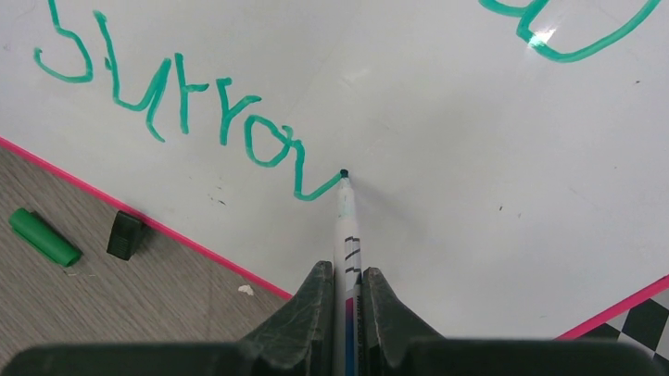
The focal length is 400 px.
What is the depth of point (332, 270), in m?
0.139
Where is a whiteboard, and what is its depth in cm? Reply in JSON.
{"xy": [543, 152], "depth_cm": 15.5}
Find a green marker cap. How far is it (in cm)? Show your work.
Pixel: (33, 231)
Endpoints: (13, 214), (74, 262)
Span in pixels = √((74 − 13)² + (262 − 214)²) = 78 px
Real span ≈ 4.4 cm
Depth = focal length × real span ÷ span in pixels = 400 × 4.4 ÷ 78 = 22.6 cm
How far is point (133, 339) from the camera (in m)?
0.250
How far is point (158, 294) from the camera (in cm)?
25.5
